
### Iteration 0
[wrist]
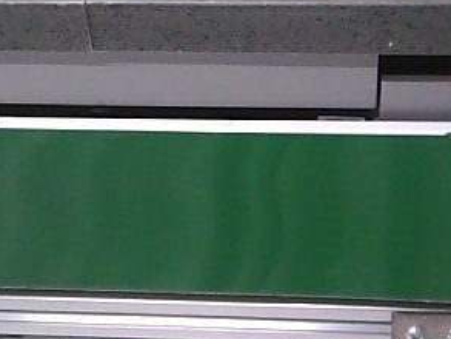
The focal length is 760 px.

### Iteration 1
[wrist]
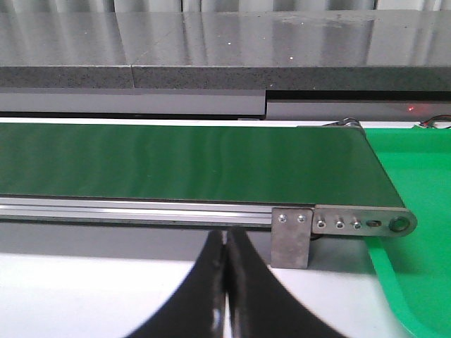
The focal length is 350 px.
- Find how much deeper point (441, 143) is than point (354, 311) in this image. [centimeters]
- 19.8 cm
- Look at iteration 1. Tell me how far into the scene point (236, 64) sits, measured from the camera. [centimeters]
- 56.3 cm
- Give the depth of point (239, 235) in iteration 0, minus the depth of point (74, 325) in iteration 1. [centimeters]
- 6.0 cm
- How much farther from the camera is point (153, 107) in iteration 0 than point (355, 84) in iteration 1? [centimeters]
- 8.6 cm
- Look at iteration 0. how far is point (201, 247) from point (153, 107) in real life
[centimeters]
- 31.9 cm
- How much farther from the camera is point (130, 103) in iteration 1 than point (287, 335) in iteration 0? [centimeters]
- 31.6 cm
